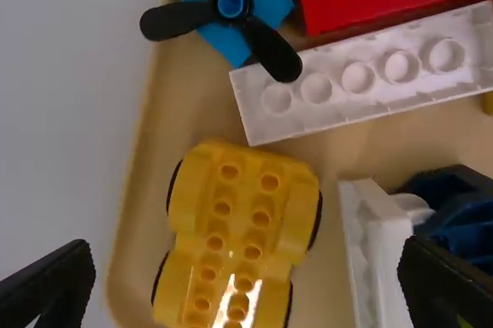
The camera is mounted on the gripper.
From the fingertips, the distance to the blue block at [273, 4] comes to 0.087 m.
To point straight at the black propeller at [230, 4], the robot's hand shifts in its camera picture up.
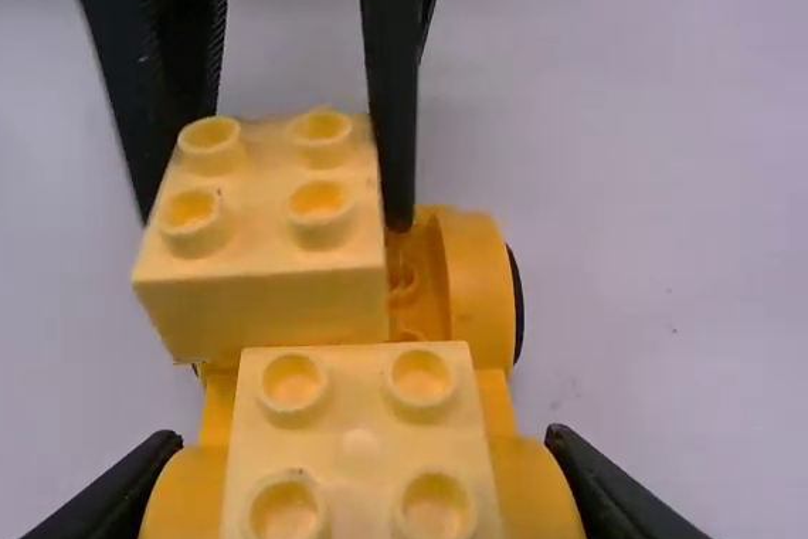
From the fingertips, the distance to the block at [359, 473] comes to 0.033 m.
